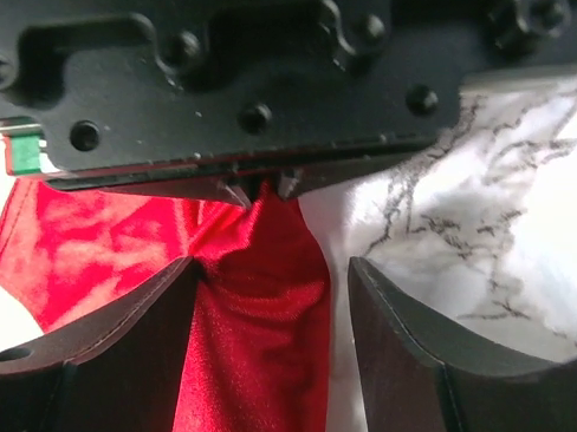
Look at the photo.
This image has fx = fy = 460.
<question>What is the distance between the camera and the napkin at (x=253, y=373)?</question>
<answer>Approximately 16.2 cm</answer>
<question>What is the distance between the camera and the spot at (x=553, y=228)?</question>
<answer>Approximately 12.6 cm</answer>
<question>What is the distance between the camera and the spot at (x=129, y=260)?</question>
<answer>Approximately 19.8 cm</answer>
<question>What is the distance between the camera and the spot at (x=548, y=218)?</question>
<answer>Approximately 12.6 cm</answer>
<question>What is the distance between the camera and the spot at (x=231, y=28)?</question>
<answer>Approximately 5.2 cm</answer>
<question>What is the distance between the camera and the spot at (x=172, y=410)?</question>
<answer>Approximately 12.1 cm</answer>
